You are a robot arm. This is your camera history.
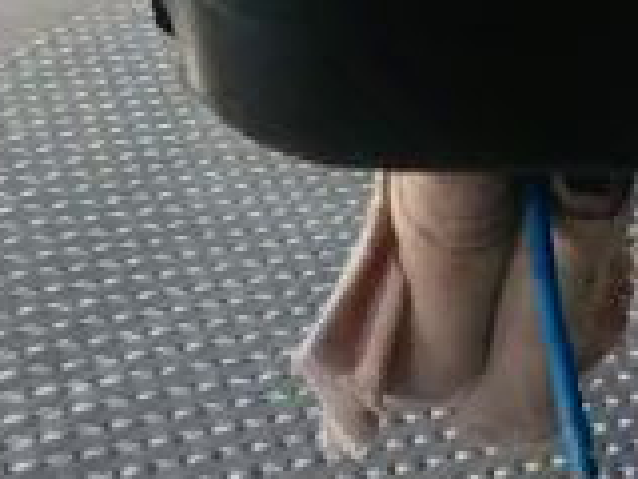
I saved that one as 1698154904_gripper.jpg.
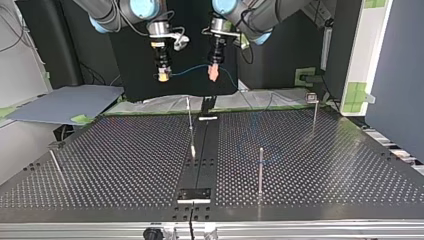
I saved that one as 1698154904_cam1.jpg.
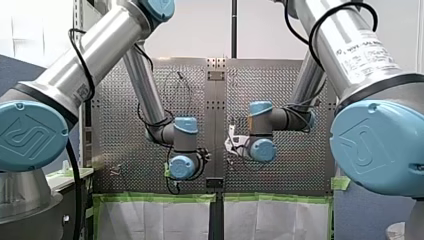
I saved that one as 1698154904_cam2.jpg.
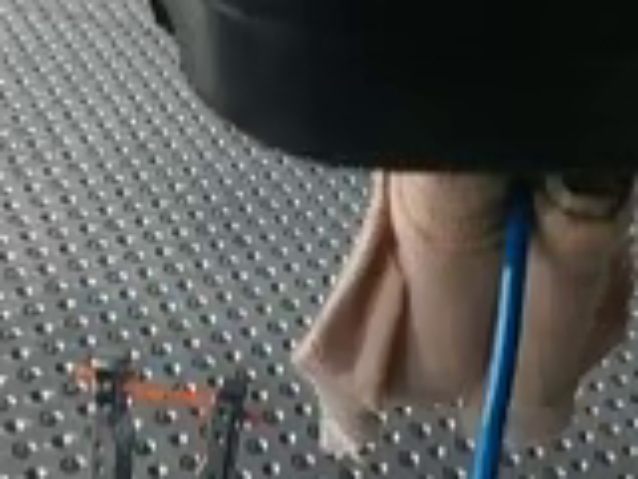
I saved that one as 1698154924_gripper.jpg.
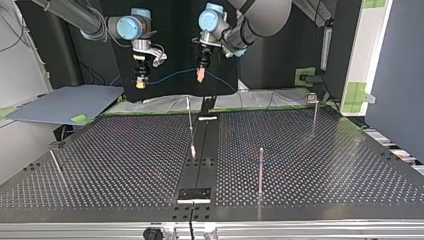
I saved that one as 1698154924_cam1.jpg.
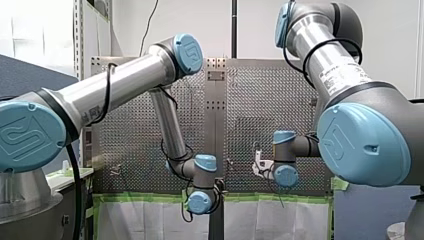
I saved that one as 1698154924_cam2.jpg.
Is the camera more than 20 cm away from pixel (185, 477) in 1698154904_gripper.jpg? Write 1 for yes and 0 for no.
1
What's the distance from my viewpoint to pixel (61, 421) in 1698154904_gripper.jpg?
Pixel (61, 421) in 1698154904_gripper.jpg appears at a camera distance of 53.4 cm.
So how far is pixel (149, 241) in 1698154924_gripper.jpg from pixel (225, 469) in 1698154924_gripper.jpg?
The segment joining pixel (149, 241) in 1698154924_gripper.jpg and pixel (225, 469) in 1698154924_gripper.jpg has a length of 34.4 cm.
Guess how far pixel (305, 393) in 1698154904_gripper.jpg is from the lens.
The camera sees pixel (305, 393) in 1698154904_gripper.jpg at a depth of 55.9 cm.
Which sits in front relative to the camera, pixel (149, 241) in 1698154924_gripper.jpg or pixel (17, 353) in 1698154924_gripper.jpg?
Of pixel (149, 241) in 1698154924_gripper.jpg and pixel (17, 353) in 1698154924_gripper.jpg, nearest the camera position is pixel (17, 353) in 1698154924_gripper.jpg.
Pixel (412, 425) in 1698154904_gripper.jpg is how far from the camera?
Along the camera's viewing axis, pixel (412, 425) in 1698154904_gripper.jpg is 54.5 cm out.
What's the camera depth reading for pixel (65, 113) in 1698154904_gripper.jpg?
The range from the camera to pixel (65, 113) in 1698154904_gripper.jpg is 73.7 cm.
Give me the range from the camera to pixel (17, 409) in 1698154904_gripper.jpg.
The distance from the camera to pixel (17, 409) in 1698154904_gripper.jpg is 53.8 cm.
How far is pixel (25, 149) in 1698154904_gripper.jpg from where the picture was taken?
The depth of pixel (25, 149) in 1698154904_gripper.jpg is 70.5 cm.
